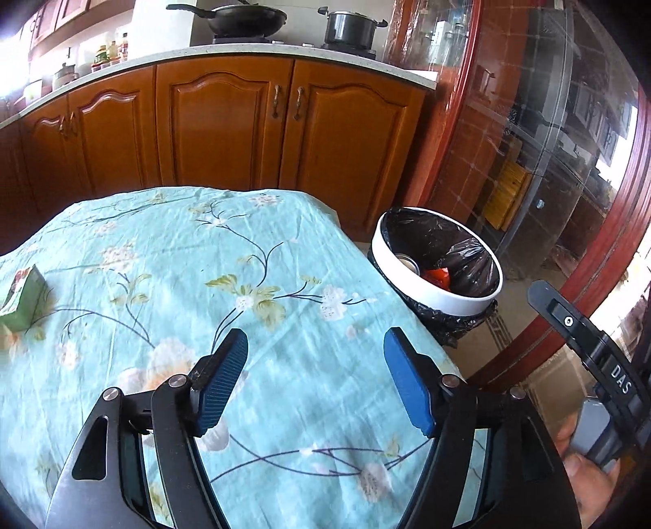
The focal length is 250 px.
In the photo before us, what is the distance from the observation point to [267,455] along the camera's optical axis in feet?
0.445

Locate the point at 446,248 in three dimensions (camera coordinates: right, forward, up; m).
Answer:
(0.225, 0.383, 0.032)

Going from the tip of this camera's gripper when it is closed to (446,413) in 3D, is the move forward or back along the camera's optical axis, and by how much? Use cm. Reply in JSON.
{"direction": "back", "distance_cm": 7.1}

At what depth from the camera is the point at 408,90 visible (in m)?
0.641

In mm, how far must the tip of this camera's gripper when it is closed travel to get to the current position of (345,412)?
89

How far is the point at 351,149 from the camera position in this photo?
0.797 m

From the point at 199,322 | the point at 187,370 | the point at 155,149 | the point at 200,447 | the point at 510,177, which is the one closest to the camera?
the point at 200,447

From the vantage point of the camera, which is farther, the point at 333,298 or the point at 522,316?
the point at 522,316

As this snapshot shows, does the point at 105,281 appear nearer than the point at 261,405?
No

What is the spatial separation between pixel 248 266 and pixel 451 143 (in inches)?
29.17

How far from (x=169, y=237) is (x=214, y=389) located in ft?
0.905

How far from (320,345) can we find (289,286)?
75 mm

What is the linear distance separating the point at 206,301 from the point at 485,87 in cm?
87.0

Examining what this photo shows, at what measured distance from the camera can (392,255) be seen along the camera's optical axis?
278 millimetres

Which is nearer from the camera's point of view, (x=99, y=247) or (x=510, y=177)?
(x=99, y=247)

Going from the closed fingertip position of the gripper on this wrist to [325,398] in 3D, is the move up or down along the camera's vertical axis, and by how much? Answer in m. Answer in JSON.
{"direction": "down", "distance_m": 0.067}

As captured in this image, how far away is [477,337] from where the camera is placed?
85.0cm

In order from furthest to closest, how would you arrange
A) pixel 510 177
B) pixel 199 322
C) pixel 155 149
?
pixel 510 177 → pixel 155 149 → pixel 199 322

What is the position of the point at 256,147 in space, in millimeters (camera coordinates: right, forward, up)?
(-191, 759, 400)

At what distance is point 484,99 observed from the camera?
47.7cm

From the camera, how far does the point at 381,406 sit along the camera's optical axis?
0.176m

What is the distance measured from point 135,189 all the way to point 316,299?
0.950 metres

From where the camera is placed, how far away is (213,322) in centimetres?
21.3

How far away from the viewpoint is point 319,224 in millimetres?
353

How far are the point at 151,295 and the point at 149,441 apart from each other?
0.148 metres

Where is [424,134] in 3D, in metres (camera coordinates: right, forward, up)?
(0.422, 0.785, 0.500)

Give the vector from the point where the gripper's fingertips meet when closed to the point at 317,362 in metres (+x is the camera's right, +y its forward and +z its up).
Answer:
(0.004, 0.069, -0.045)
